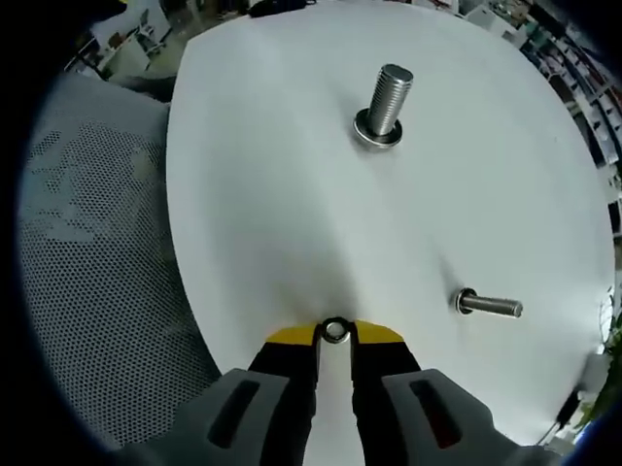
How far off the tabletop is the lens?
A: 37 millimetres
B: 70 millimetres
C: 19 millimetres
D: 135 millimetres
D
